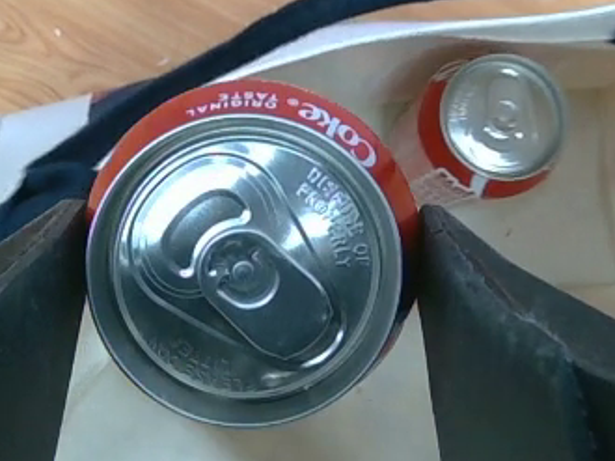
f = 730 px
estimated width of the red beverage can at [256, 217]: 58 millimetres
